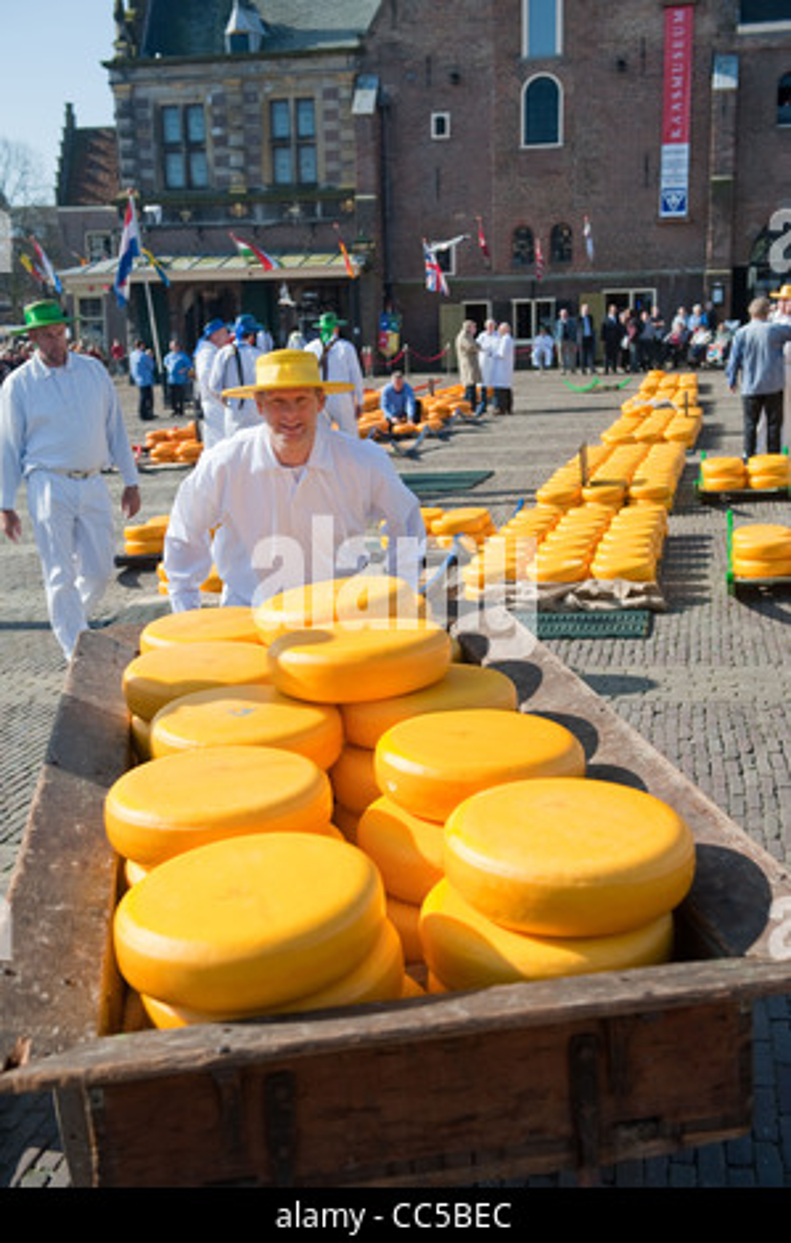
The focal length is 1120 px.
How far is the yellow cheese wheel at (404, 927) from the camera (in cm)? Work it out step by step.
Edge pixels: (403, 902), (407, 963)
Actual size ≈ 15.1 cm
Size in pixels = √((407 - 403)² + (963 - 902)²) = 61 px
Distance from the camera = focal length × actual size / size in pixels = 1120 × 15.1 / 61 = 277.2 cm
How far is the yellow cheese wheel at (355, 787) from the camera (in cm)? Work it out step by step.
Edge pixels: (346, 746), (354, 835)
Actual size ≈ 26.2 cm
Size in pixels = √((354 - 346)² + (835 - 746)²) = 89 px
Distance from the camera = focal length × actual size / size in pixels = 1120 × 26.2 / 89 = 329.7 cm
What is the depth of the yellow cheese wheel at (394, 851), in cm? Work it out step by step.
Edge pixels: (357, 831), (442, 875)
Actual size ≈ 24.3 cm
Size in pixels = √((442 - 357)² + (875 - 831)²) = 96 px
Distance from the camera = focal length × actual size / size in pixels = 1120 × 24.3 / 96 = 283.5 cm
